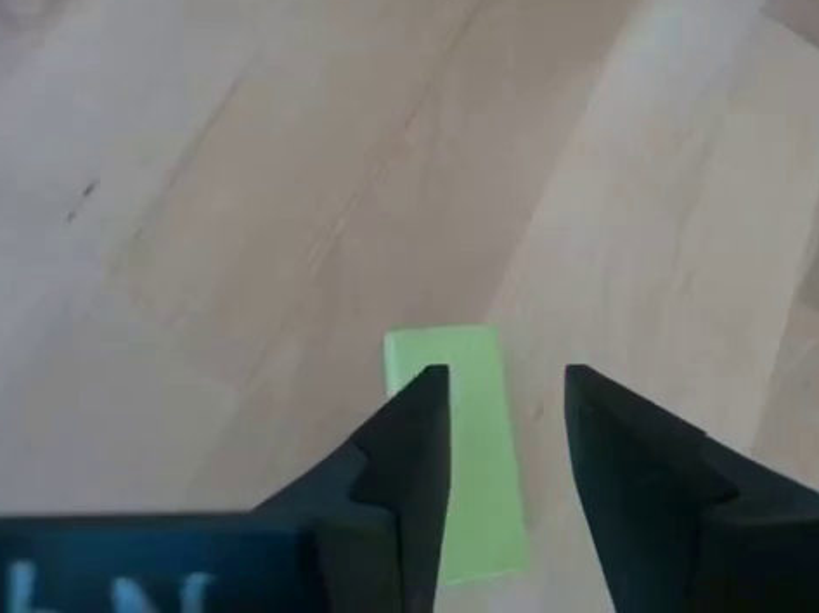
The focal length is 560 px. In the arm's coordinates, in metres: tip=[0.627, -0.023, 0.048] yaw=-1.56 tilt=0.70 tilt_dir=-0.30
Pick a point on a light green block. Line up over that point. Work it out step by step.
Light green block: at (477, 483)
Going straight down, the gripper lands at: (460, 416)
Gap right in the picture ≈ 0.005 m
Gap up in the picture ≈ -0.017 m
Picture right, in the arm's axes = (cos(yaw), sin(yaw)) = (cos(-1.56), sin(-1.56)) = (0.011, -1.000)
Picture up, in the arm's axes = (-sin(yaw), cos(yaw)) = (1.000, 0.011)
Move = gap right × picture right + gap up × picture up = 0.005 × (0.011, -1.000) + (-0.017) × (1.000, 0.011) = (-0.017, -0.005) m
Target = tip + move = (0.627, -0.023) + (-0.017, -0.005) = (0.610, -0.028) m
Distance to move = √((-0.017)² + (-0.005)²) = 0.018 m
Lined up already (within 0.02 m)? 0.018 < 0.02, so yes
